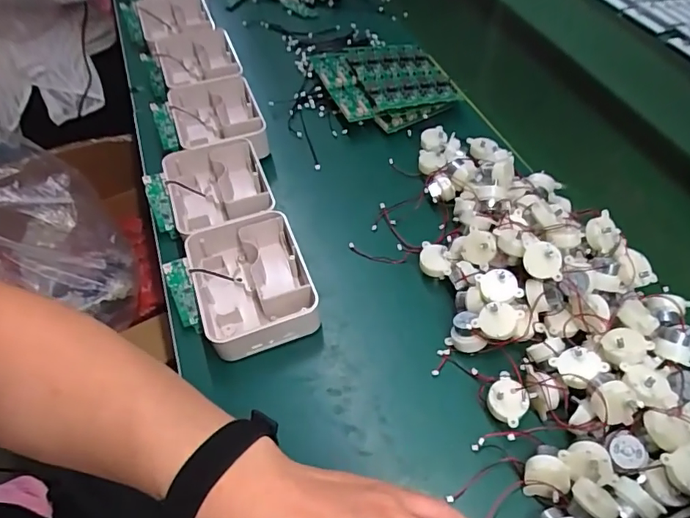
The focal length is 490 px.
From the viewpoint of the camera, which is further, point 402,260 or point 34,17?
point 34,17

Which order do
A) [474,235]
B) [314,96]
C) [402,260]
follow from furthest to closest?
1. [314,96]
2. [402,260]
3. [474,235]

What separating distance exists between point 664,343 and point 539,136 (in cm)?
66.2

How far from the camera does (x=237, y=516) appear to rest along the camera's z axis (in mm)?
257

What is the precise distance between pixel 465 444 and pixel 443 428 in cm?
2.1

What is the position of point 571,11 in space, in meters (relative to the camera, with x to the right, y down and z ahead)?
(0.470, -0.513, 0.970)

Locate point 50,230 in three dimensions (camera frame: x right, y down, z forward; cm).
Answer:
(-49.5, -4.8, 86.9)

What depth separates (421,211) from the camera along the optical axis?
1.770 ft

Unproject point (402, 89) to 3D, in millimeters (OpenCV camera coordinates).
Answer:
(76, -219, 626)

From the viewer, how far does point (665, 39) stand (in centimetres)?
77.9

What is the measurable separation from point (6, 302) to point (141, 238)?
2.756 feet

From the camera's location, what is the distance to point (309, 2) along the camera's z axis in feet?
2.837

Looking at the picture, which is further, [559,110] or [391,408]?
[559,110]

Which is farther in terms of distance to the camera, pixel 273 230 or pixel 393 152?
pixel 393 152

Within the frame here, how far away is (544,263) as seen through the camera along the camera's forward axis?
1.347 feet

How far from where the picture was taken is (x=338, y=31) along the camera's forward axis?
0.802m

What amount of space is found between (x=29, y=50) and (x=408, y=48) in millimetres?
674

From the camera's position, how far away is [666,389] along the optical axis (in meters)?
0.356

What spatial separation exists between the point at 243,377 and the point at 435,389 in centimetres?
17.1

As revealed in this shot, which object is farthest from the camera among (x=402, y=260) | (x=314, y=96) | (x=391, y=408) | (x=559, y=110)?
(x=559, y=110)

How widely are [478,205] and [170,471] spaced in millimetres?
366

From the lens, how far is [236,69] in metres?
0.665

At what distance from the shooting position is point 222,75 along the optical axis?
661mm
